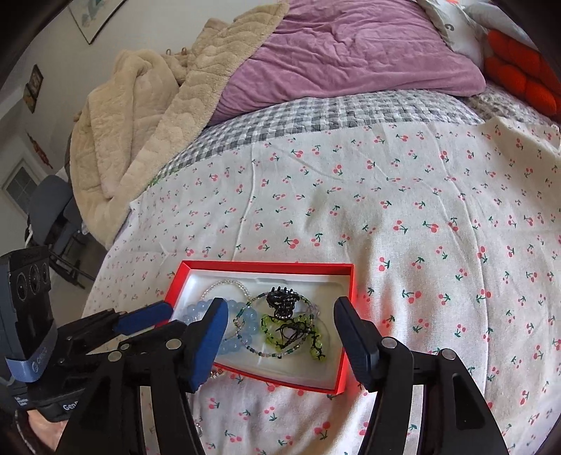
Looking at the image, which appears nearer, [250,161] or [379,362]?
[379,362]

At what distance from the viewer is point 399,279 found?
0.586ft

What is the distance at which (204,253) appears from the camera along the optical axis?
0.962 feet

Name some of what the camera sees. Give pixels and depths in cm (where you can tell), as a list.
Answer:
- beige blanket [140,116]: 56.5 cm
- chair [52,217]

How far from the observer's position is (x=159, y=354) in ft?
0.212

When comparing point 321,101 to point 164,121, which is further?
point 164,121

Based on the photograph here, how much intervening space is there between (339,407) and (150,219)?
1.580 feet

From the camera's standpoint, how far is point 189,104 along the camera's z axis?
48.5cm

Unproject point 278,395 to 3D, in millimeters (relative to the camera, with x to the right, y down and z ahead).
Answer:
(-3, 133, 159)

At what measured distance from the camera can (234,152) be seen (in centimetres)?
34.5

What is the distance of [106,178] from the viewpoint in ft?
1.772

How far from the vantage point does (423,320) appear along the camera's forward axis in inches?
5.86

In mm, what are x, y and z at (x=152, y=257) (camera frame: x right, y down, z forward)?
(-228, 20, 334)

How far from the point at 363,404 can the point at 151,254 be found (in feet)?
1.260

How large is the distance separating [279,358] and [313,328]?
0.035 meters

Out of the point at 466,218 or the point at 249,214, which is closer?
the point at 466,218

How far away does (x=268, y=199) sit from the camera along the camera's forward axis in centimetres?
30.4

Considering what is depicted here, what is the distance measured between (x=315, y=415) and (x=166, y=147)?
659mm
